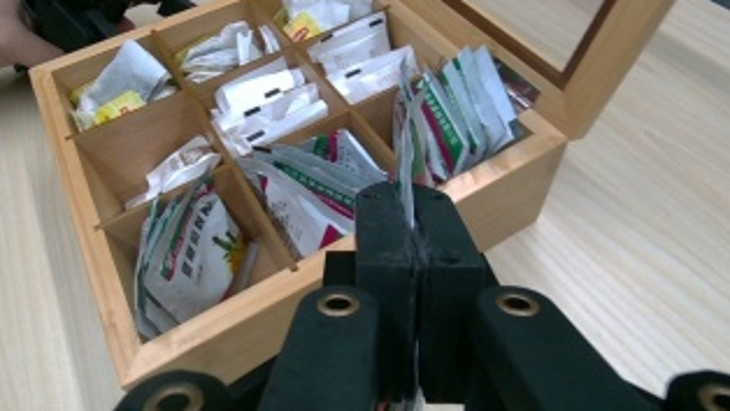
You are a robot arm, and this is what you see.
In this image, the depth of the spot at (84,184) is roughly 25 cm.
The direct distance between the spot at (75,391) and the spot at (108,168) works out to 13 cm.
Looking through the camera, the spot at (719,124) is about 36 cm away.
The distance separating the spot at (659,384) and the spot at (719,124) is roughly 20 cm.
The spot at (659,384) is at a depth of 26 cm.
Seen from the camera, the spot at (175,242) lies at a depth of 23 cm.
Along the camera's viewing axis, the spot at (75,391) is 27 cm out.
